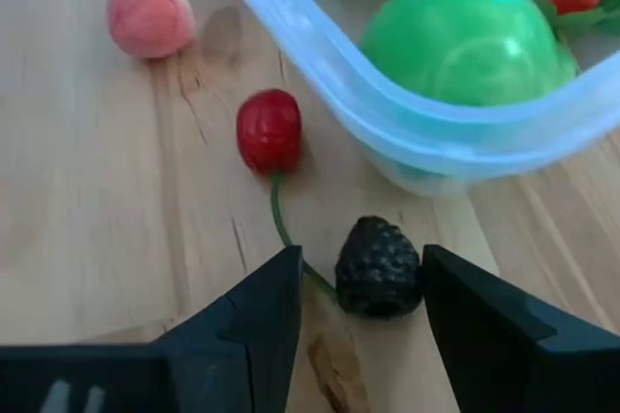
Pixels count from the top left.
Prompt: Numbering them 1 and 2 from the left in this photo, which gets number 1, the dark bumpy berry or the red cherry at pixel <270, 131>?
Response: the red cherry

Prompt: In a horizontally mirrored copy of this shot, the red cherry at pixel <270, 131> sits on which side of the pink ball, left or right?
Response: left

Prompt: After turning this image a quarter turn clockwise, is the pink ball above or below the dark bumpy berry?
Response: above

